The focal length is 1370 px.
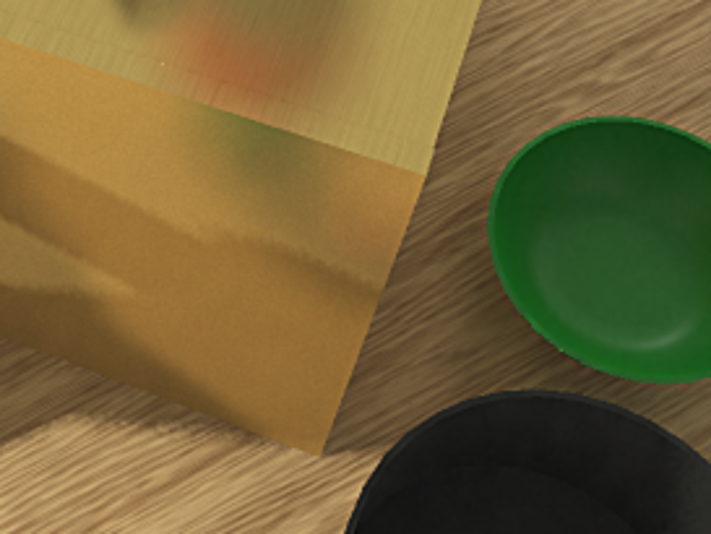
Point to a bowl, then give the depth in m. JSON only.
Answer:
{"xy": [639, 248], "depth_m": 0.737}

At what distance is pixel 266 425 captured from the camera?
658 millimetres

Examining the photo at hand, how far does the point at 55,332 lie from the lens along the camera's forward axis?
64.0 cm

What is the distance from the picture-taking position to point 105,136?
0.45 metres

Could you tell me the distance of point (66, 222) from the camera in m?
0.52
